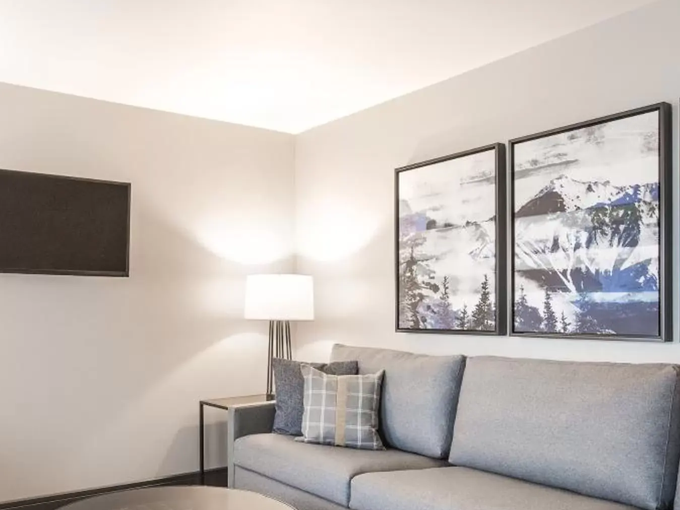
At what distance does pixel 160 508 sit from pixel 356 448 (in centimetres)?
114

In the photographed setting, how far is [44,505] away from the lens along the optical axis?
349 centimetres

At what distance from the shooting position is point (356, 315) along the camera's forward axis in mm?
4300

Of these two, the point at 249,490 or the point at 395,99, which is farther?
the point at 395,99

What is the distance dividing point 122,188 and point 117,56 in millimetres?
876

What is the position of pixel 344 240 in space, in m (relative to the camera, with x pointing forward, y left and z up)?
(4.43, 0.00, 0.08)

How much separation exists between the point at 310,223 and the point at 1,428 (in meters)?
2.32

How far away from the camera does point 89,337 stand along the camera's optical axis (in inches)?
149

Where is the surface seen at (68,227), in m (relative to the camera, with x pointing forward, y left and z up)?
(3.72, 1.53, 0.15)

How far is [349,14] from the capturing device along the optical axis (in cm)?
299

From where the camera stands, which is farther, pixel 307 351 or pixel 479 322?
pixel 307 351

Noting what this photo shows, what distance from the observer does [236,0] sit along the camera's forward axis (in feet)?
9.21

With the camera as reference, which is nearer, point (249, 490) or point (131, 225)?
point (249, 490)

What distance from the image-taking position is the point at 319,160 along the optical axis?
464 centimetres

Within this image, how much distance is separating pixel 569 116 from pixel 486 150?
1.41 ft

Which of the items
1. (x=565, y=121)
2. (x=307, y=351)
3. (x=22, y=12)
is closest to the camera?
(x=22, y=12)

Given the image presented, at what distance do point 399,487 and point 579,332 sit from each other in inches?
43.9

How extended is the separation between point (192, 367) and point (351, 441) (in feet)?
4.45

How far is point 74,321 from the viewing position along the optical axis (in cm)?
374

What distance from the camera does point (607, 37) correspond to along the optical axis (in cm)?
317

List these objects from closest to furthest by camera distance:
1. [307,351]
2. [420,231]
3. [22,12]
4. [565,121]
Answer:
[22,12] < [565,121] < [420,231] < [307,351]

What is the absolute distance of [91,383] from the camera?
3.77 metres

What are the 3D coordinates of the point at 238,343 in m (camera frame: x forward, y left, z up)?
(4.46, 0.69, -0.60)
